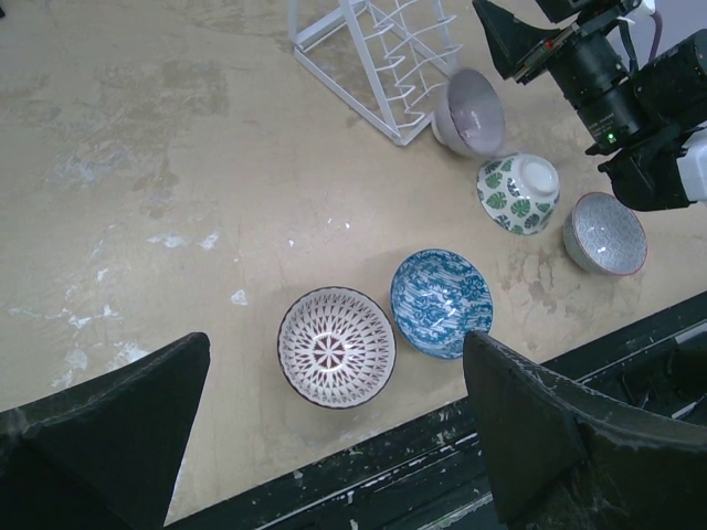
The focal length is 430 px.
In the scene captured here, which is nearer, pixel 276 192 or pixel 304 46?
pixel 276 192

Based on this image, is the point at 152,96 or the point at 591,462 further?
the point at 152,96

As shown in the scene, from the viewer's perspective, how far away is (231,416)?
41.2cm

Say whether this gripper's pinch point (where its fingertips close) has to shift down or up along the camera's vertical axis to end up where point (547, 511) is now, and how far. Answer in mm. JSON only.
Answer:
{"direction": "down", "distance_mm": 24}

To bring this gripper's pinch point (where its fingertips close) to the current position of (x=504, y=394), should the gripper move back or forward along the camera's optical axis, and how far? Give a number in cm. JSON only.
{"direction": "back", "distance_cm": 4.0}

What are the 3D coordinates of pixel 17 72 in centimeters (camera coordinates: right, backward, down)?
(-37.0, -46.0, -21.2)

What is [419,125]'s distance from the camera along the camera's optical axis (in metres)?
0.587

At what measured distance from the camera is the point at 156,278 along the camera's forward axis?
17.02 inches

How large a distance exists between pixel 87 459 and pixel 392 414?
403 mm

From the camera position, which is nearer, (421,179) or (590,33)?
(590,33)

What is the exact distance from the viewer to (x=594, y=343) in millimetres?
561

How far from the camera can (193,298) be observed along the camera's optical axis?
437 millimetres

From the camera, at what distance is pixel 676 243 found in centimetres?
66.6

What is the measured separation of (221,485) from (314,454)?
8.9 cm

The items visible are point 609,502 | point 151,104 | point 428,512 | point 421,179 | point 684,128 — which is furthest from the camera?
point 421,179

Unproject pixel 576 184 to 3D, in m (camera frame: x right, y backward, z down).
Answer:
(0.328, -0.644, -0.127)

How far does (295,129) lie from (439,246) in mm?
231

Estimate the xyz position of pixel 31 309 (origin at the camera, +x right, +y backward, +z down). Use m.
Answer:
(-0.303, -0.393, 0.038)

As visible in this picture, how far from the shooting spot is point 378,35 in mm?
624

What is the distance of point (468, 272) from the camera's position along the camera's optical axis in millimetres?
478

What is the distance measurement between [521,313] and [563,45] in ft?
0.991

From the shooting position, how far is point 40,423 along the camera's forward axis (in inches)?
2.87

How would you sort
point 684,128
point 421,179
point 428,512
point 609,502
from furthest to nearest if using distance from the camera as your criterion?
1. point 421,179
2. point 428,512
3. point 684,128
4. point 609,502

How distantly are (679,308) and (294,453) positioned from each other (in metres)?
0.586

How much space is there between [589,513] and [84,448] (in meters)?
0.091

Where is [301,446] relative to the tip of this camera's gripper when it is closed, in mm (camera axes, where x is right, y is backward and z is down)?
(-49, -273, 150)

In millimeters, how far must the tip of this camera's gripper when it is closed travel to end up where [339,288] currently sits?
274
